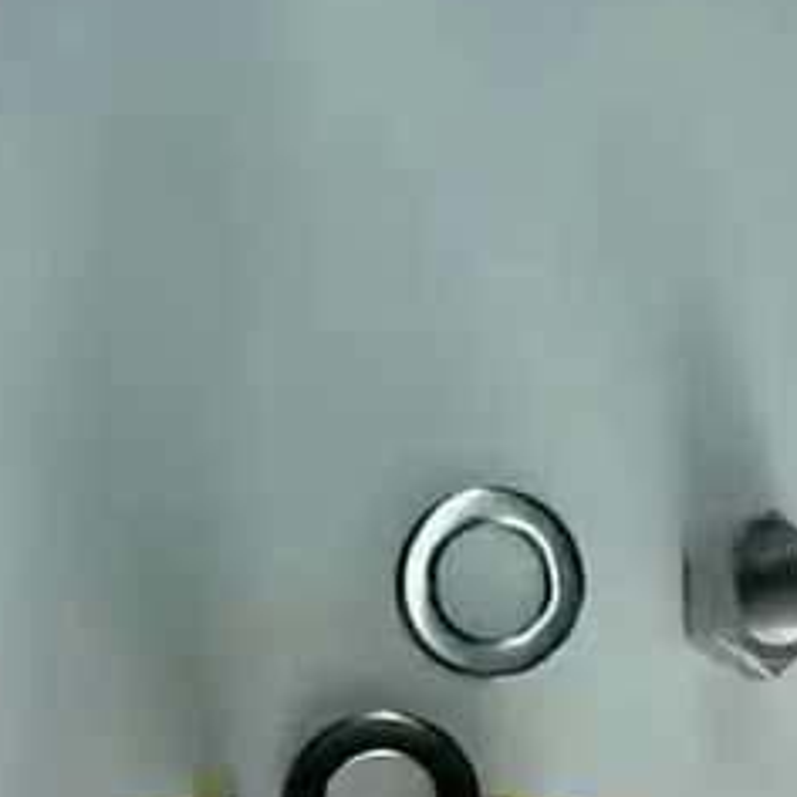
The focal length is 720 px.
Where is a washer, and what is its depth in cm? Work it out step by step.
Pixel: (481, 508)
Endpoints: (491, 487), (491, 677)
Size in pixels = 677 - 487 = 190 px
Actual size: about 3.7 cm
Distance from the camera = focal length * actual size / size in pixels = 720 * 3.7 / 190 = 14.0 cm
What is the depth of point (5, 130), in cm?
16.4
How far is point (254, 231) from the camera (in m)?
0.153
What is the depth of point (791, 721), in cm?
12.7
